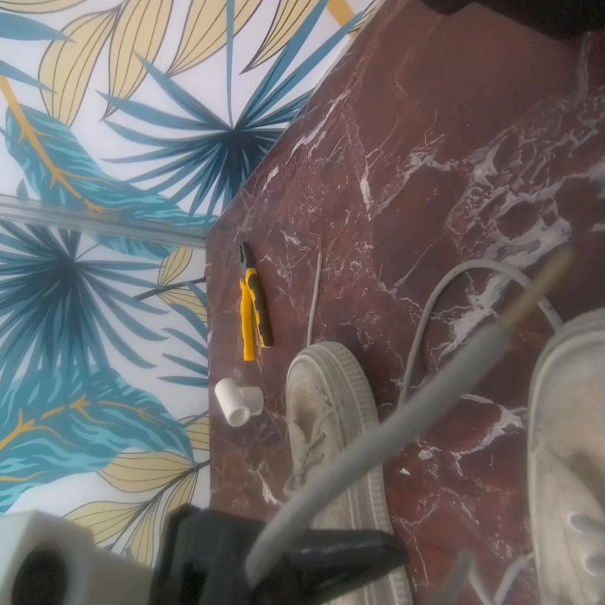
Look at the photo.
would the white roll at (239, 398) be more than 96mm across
nope
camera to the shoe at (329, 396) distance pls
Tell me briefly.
The estimated depth of the shoe at (329, 396) from the camera is 344mm.
